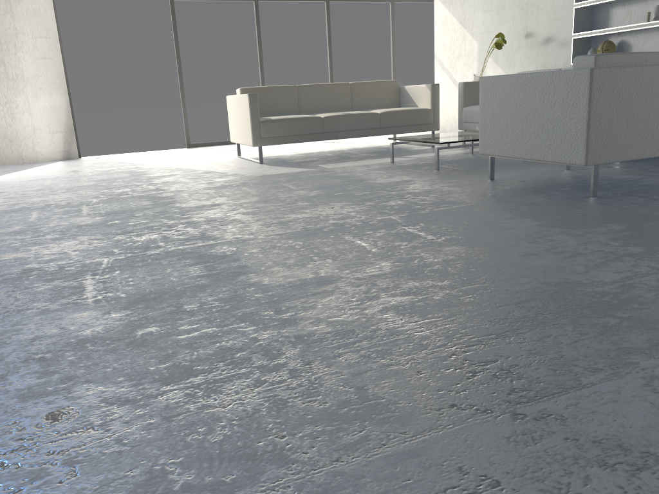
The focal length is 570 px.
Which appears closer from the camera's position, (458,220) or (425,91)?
(458,220)

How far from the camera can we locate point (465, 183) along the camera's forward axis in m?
3.32

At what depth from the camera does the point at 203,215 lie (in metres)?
2.83

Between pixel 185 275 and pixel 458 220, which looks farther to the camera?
pixel 458 220

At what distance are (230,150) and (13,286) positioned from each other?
482 cm

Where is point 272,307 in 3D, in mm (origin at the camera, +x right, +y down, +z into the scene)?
(-152, 161, 1528)

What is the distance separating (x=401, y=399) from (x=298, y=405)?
188 millimetres

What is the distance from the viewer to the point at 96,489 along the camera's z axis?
837mm

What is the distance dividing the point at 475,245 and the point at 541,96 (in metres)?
1.22

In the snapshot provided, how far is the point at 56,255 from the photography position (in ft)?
7.26

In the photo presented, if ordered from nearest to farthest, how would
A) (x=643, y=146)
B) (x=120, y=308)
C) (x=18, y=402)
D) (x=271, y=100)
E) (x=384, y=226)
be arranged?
(x=18, y=402) → (x=120, y=308) → (x=384, y=226) → (x=643, y=146) → (x=271, y=100)

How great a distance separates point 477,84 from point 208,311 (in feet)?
14.8

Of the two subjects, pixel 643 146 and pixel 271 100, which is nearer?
pixel 643 146

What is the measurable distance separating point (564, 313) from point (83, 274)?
1.50 m

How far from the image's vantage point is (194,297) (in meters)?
1.64

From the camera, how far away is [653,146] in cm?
278

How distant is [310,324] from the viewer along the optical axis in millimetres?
1396

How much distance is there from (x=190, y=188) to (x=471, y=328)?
9.19 feet

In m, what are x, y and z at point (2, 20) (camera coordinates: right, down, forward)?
(-3.40, -2.35, 5.94)

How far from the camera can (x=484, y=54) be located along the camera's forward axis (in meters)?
6.19

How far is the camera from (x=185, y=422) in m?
1.00

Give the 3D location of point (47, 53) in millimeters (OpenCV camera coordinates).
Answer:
(-3046, -2094, 6160)

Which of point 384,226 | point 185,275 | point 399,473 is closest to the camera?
point 399,473
